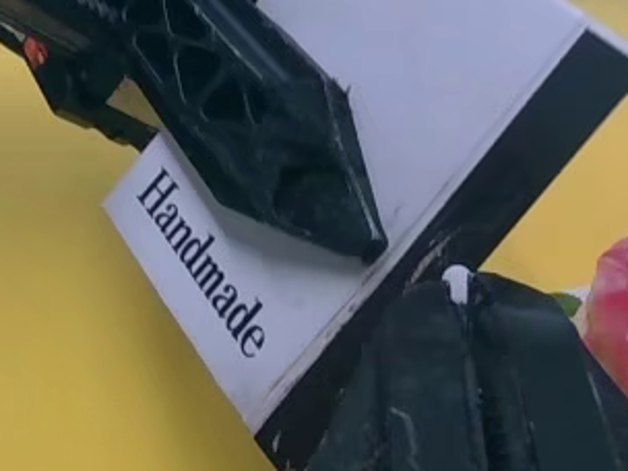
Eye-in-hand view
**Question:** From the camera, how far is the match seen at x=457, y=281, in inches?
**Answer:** Roughly 3.9 inches.

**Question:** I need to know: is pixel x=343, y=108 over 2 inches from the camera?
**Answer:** Yep

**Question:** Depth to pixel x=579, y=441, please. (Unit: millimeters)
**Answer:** It's roughly 64 millimeters from the lens.

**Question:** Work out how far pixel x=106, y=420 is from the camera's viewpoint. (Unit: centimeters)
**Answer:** I'd say 24.7 centimeters.

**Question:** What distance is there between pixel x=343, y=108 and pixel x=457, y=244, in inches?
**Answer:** ~1.2 inches

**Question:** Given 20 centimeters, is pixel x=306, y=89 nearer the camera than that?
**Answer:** Yep

